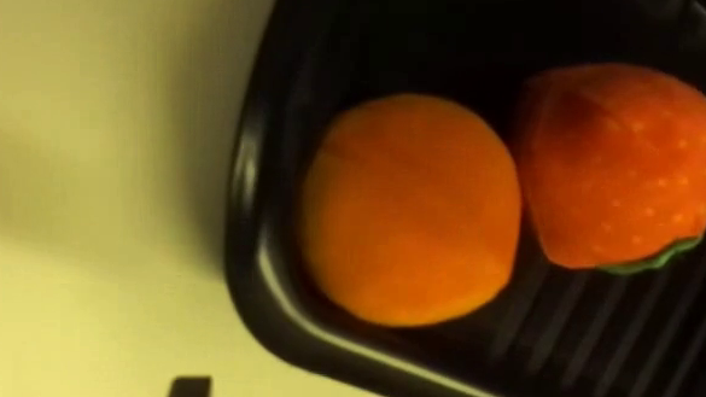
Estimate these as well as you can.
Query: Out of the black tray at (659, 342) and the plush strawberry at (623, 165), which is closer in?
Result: The plush strawberry, by the look of it.
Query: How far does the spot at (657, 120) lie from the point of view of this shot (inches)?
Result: The spot at (657, 120) sits about 8.5 in away.
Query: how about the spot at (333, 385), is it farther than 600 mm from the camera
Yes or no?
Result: No.
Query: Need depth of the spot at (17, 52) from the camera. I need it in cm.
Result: 18.3 cm, roughly.
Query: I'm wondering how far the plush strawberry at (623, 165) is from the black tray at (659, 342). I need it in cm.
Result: Around 11.6 cm, point to point.
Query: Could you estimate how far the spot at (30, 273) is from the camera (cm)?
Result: Depth: 19.4 cm.
